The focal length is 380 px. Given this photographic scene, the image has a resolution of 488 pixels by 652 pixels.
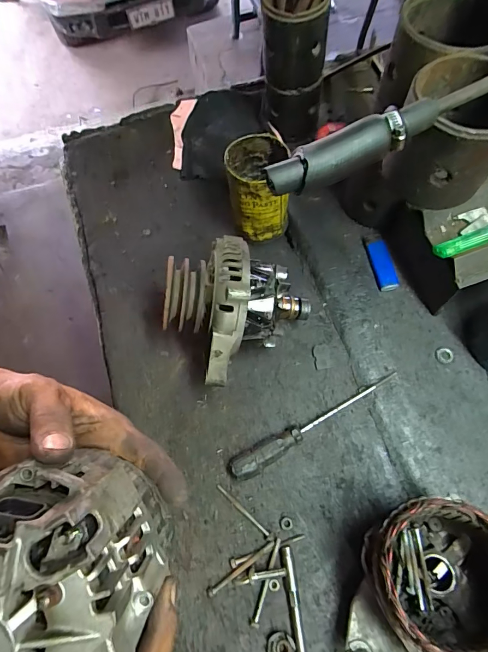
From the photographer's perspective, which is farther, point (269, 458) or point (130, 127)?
point (130, 127)

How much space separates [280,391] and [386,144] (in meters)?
0.276

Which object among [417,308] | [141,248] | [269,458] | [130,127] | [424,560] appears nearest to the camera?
[424,560]

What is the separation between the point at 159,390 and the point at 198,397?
0.049 meters

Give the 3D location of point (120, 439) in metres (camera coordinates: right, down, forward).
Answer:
(-0.092, 0.085, 0.281)

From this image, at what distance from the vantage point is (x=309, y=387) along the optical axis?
17.16 inches

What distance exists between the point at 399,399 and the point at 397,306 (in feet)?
0.382

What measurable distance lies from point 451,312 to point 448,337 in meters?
0.034

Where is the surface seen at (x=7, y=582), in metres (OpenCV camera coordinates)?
(-0.107, 0.117, 0.171)

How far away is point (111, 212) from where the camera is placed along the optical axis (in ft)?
1.870

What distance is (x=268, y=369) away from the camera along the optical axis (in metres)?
0.452

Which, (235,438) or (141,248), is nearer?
(235,438)

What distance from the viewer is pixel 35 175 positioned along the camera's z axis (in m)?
2.151

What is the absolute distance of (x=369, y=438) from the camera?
1.346 feet

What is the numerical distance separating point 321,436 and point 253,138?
354 mm

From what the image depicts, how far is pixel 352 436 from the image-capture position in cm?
41.1

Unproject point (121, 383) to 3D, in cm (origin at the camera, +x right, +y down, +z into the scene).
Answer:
(-14.8, 7.0, 45.8)

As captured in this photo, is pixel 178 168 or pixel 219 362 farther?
pixel 178 168

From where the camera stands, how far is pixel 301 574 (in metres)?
0.366

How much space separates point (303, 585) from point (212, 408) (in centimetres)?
20.0

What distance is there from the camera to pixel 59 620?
179 millimetres

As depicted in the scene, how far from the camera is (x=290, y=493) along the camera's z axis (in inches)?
15.60

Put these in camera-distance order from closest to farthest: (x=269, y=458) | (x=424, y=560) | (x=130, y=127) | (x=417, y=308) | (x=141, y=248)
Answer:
(x=424, y=560), (x=269, y=458), (x=417, y=308), (x=141, y=248), (x=130, y=127)
